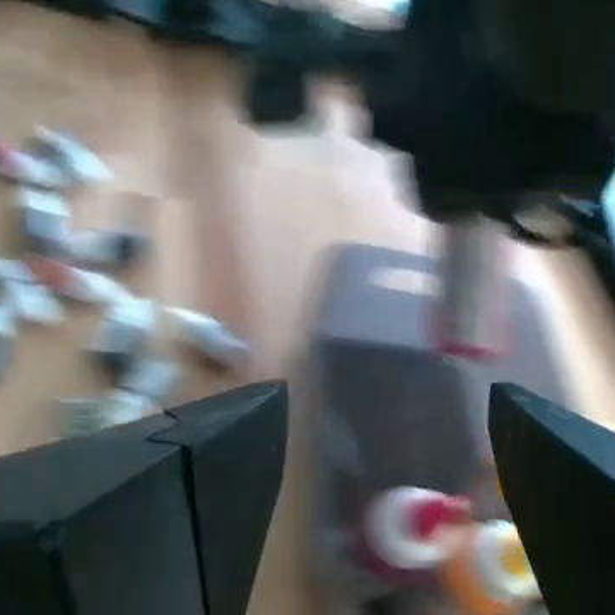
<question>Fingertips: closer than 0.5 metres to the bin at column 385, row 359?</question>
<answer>yes</answer>
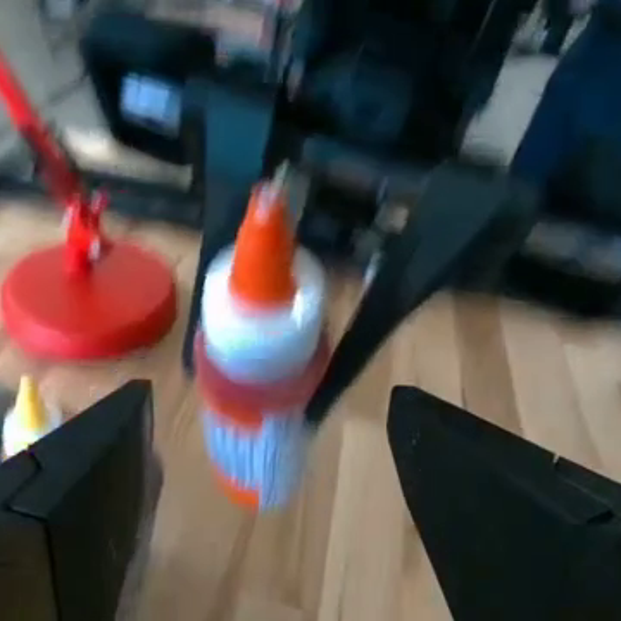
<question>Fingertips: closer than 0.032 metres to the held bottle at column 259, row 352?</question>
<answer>yes</answer>
